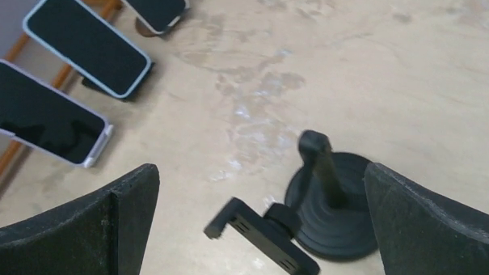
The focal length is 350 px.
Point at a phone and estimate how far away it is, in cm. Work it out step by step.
Location: (7, 100)
Edge pixels: (21, 141), (51, 87)
Apparent span = √((51 - 21)² + (141 - 87)²) = 62 px
True span ≈ 7.5 cm
Depth = focal length × true span / apparent span = 350 × 7.5 / 62 = 42.3 cm
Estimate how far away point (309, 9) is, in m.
0.506
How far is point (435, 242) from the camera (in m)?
0.089
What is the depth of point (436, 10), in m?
0.438
